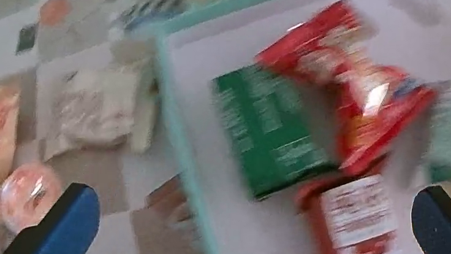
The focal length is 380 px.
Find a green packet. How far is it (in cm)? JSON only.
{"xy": [261, 107], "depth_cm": 20.6}
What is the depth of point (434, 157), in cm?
18.6
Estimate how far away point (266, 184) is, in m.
0.189
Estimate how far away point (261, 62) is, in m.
0.207
